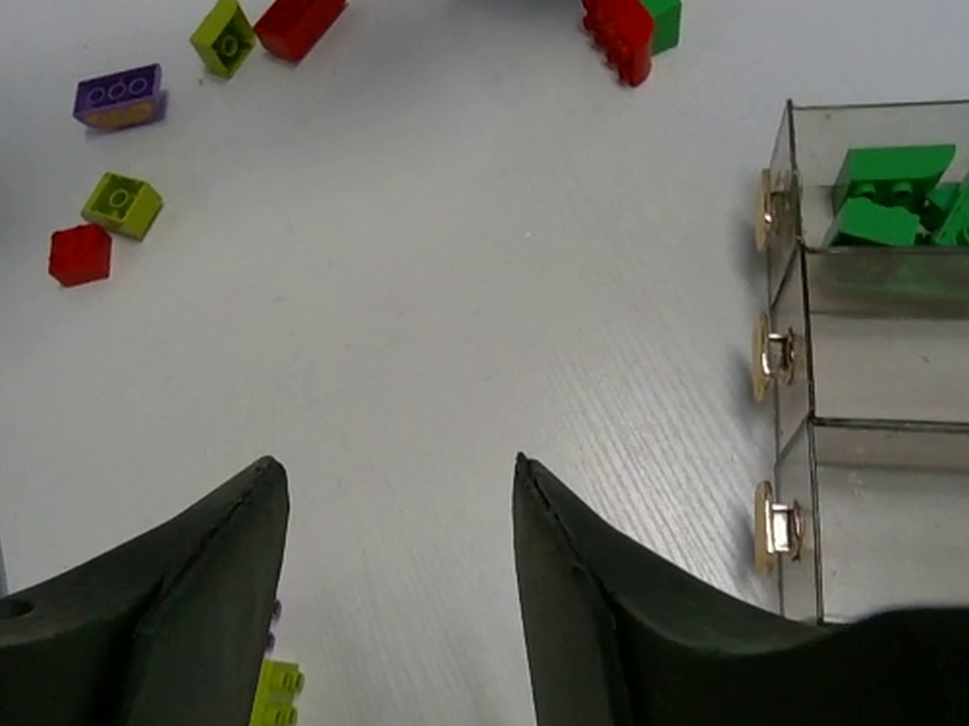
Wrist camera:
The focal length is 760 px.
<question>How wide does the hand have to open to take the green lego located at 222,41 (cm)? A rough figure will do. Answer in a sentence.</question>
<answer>The width of the green lego located at 222,41 is 4 cm.</answer>
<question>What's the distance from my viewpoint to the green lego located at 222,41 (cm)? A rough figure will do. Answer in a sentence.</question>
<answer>In camera coordinates, the green lego located at 222,41 has a depth of 52 cm.</answer>
